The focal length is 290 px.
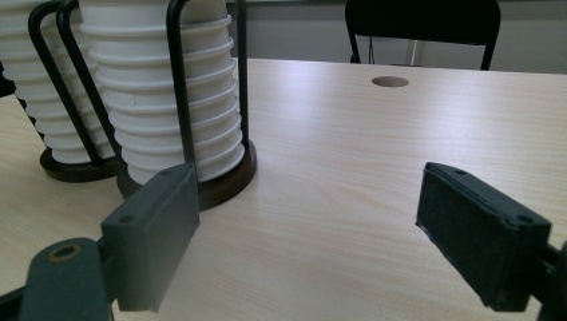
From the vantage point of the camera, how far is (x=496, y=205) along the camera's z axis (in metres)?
0.070

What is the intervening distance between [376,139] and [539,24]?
55.04 inches

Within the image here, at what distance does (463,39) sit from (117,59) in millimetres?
917

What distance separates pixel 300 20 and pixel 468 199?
1.586 metres

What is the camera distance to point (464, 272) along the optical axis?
7.9cm

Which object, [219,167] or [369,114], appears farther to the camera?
[369,114]

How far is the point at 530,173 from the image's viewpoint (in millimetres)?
212

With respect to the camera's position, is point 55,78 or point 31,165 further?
point 31,165

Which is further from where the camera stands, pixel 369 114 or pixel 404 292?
pixel 369 114

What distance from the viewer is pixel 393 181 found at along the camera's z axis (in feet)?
0.705

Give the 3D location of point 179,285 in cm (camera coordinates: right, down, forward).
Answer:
(-5.4, 6.5, 15.1)

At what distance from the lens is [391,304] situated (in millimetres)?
136

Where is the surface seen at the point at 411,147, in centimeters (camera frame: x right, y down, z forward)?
(11.2, -1.1, 25.3)

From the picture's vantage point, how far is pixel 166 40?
0.497 ft

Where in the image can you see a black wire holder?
(181, 86)

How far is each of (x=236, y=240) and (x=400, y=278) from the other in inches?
3.67

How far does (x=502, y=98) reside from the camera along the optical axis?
33.4 cm

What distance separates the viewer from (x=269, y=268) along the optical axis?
0.515ft
